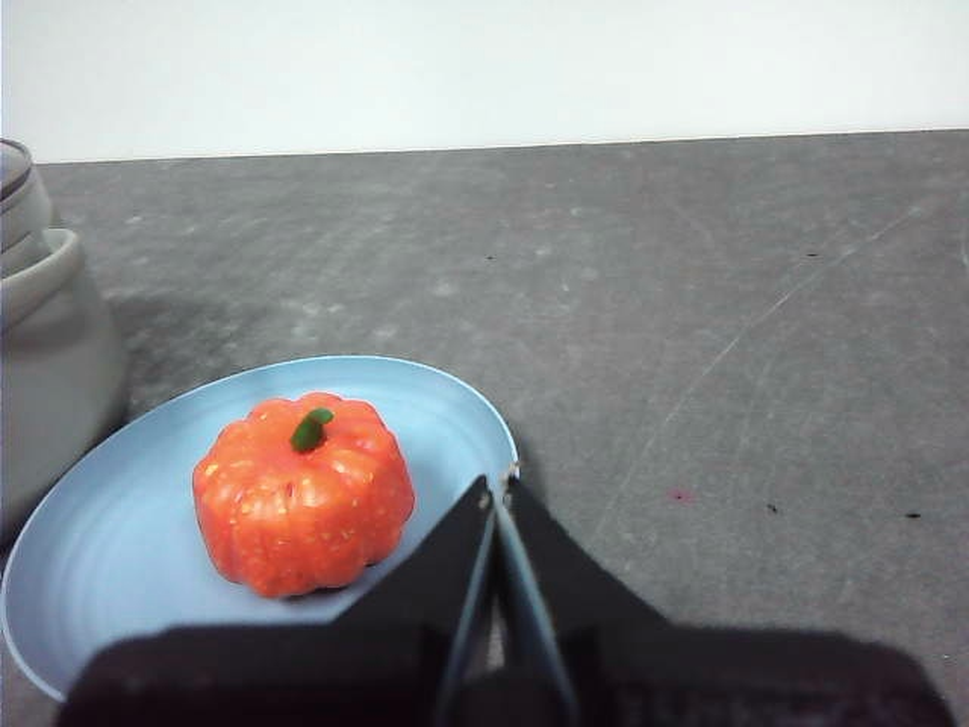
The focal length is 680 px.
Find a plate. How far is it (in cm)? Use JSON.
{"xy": [109, 564], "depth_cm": 28.2}
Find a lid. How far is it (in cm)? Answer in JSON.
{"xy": [18, 162], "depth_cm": 30.9}
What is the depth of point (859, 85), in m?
0.659
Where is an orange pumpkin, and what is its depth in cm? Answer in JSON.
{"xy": [308, 506], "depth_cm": 23.3}
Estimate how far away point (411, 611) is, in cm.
8.0
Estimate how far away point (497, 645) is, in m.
0.139
